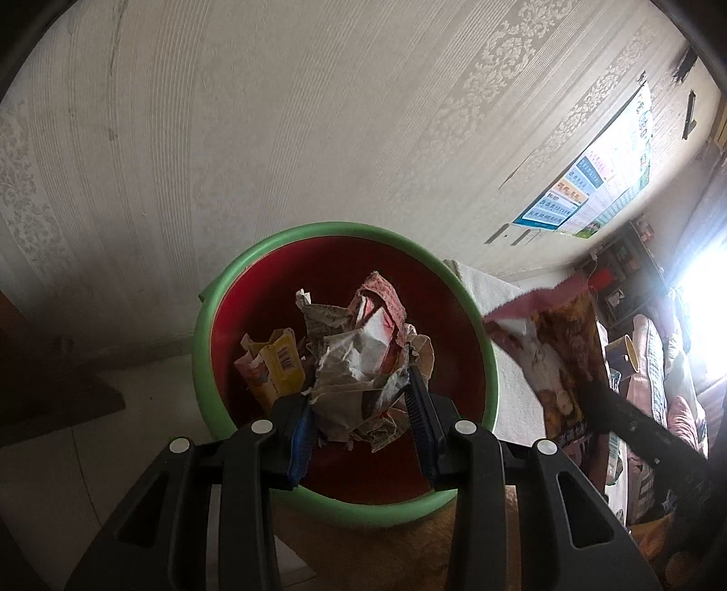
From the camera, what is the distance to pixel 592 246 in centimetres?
154.6

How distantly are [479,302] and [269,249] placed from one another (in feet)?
0.784

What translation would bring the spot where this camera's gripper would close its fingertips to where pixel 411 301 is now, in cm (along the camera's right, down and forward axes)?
(4.9, -4.0, 15.2)

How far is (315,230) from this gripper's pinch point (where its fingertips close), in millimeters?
152

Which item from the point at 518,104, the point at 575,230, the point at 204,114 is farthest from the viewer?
the point at 575,230

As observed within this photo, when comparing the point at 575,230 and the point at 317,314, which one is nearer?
the point at 317,314

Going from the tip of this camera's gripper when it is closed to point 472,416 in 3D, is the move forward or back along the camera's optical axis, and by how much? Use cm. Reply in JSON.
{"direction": "forward", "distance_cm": 8.2}

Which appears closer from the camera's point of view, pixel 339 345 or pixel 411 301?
pixel 339 345

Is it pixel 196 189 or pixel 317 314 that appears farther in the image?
pixel 196 189

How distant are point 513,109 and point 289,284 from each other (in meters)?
0.384

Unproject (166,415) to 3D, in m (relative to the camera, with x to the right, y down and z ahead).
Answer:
(-0.415, 0.230, 0.446)

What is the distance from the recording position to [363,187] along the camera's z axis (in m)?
0.348

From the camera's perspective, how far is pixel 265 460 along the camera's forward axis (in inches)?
2.57

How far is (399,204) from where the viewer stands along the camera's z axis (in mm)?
410

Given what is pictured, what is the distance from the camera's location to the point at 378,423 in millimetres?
114

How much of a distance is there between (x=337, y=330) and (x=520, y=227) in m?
0.782

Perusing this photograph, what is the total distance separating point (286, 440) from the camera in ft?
0.234

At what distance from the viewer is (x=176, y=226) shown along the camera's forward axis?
0.861 ft

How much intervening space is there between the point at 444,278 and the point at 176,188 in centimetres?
28.9

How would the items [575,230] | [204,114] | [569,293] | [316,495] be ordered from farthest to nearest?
[575,230]
[204,114]
[569,293]
[316,495]

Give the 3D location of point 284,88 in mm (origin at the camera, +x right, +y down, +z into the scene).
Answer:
(-70, -192, 182)

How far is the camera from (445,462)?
0.064m

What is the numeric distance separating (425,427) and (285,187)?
11.78 inches

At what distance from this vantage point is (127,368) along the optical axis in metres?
0.443

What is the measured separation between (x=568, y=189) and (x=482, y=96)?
53.8cm

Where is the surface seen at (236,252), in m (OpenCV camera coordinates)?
(-0.175, -0.075, 0.351)

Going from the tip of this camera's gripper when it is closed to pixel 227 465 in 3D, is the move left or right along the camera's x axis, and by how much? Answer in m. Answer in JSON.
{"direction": "left", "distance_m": 0.035}
